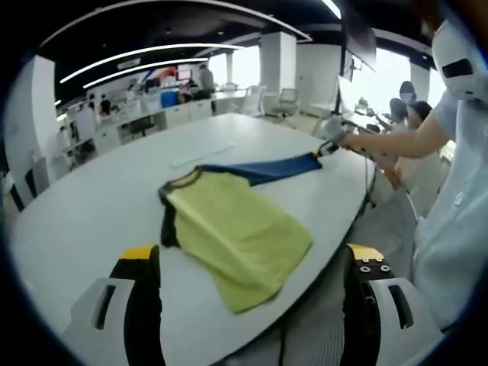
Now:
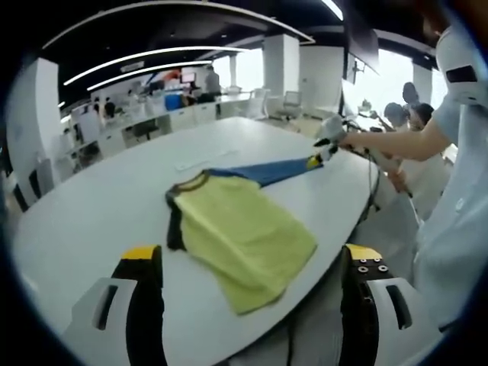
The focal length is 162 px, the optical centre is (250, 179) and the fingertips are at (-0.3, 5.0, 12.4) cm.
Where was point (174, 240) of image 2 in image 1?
[168, 237]
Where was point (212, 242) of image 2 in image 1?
[206, 239]
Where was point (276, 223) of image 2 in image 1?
[270, 219]
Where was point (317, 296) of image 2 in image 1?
[314, 293]
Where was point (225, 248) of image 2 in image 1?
[219, 245]
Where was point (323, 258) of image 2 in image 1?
[320, 254]
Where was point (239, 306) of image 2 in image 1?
[236, 304]
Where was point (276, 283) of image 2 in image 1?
[272, 280]
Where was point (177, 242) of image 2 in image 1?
[171, 238]
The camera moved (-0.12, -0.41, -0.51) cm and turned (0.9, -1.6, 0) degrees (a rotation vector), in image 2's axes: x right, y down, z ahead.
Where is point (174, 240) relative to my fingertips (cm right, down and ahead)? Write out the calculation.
Same point in image 1: (168, 237)
Lens distortion: too large to triangulate
Depth by eye ~ 31.5 cm
Right of the camera ~ -17.1 cm
Down from the camera ~ 13.7 cm
From the fingertips = (right, down, depth) - fingertips = (-17.1, 13.7, 31.5) - (-0.3, 5.0, 12.4) = (-16.8, 8.7, 19.1) cm
Would closing now pinch that exact spot? no
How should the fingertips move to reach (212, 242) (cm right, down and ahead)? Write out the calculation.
Same point in image 1: (206, 239)
Lens distortion: small
Without the rotation = (206, 239) rotated by (-0.9, 1.6, 0) degrees = (211, 241)
Parallax in x = 211 - 212 = -1 px, too small to triangulate
Depth by eye ~ 31.2 cm
Right of the camera ~ -7.9 cm
Down from the camera ~ 13.2 cm
From the fingertips = (right, down, depth) - fingertips = (-7.9, 13.2, 31.2) - (-0.3, 5.0, 12.4) = (-7.6, 8.2, 18.8) cm
Would closing now pinch that exact spot? no
